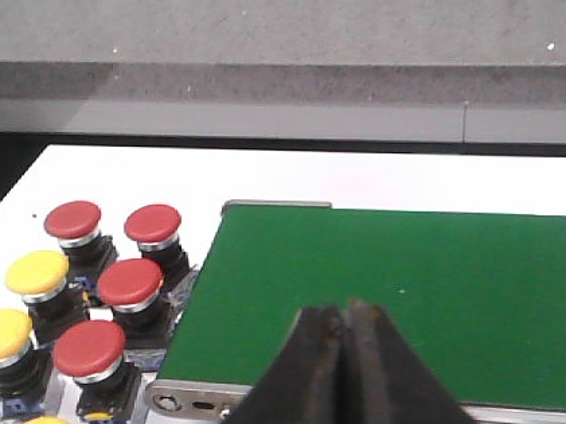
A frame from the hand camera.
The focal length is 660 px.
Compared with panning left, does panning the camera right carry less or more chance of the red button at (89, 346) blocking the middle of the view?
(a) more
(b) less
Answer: b
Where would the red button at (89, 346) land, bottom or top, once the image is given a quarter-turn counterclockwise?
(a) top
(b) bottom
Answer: b
